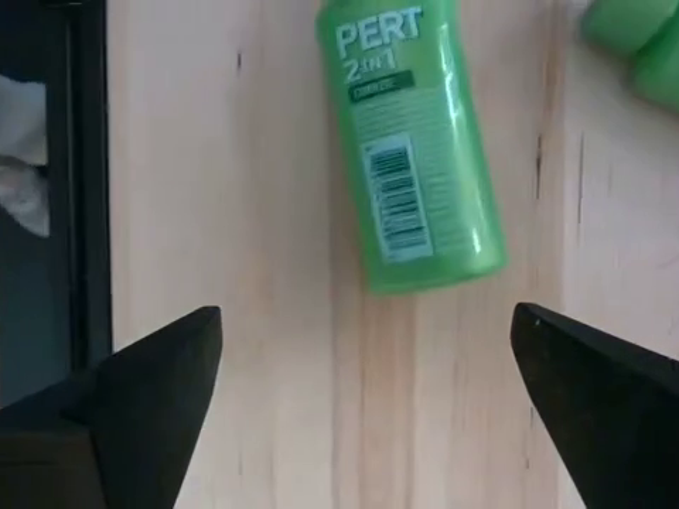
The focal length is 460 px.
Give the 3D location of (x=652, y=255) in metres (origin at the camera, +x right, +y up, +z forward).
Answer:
(0.093, 0.000, 0.137)

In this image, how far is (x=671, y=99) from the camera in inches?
4.75

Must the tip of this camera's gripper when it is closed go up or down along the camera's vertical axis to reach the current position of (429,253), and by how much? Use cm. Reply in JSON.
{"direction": "up", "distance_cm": 1.8}

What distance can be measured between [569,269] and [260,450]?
111 mm

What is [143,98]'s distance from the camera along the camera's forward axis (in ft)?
0.47

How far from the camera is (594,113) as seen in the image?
0.14 m

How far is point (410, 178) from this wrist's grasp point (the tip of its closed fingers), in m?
0.04

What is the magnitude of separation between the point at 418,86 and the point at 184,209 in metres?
0.08

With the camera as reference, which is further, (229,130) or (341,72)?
(229,130)

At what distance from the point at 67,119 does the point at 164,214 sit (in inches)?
1.68

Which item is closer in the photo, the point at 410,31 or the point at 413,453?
the point at 410,31

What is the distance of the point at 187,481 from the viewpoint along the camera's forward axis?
0.15 m

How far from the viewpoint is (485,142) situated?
0.14 metres

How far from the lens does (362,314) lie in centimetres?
14.2

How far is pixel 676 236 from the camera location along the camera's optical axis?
136 mm

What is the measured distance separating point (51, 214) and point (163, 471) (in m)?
0.10

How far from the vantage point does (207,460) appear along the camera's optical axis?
0.15 metres

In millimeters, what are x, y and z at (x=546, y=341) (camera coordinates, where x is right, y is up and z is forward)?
(46, -19, 102)

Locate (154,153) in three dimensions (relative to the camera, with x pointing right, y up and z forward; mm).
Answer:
(-58, 32, 143)

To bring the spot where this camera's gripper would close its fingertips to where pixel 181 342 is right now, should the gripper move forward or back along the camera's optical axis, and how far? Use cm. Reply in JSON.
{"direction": "back", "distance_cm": 2.5}

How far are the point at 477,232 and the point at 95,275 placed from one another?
0.12m

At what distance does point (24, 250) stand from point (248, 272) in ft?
0.24

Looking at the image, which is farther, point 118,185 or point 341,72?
point 118,185

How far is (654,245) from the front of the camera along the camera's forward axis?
13.7 cm

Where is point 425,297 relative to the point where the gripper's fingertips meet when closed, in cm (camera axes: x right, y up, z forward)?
(1.7, 0.5, 3.2)
